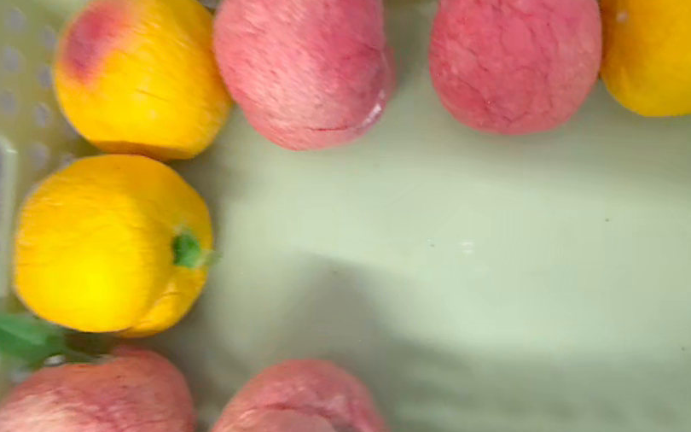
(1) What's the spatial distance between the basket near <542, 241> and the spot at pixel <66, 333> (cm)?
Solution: The distance of the basket near <542, 241> from the spot at pixel <66, 333> is about 17.5 centimeters.
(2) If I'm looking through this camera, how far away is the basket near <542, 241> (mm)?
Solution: The distance between the lens and the basket near <542, 241> is 208 millimeters.
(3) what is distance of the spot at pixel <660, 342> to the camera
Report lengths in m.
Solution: From where the picture was taken, the spot at pixel <660, 342> is about 0.197 meters away.
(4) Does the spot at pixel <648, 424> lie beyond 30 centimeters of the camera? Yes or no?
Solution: No.
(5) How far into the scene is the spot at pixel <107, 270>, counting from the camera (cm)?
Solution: From the viewpoint of this photo, the spot at pixel <107, 270> is 19.0 centimeters away.
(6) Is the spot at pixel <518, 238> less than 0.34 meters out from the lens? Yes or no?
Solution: Yes.
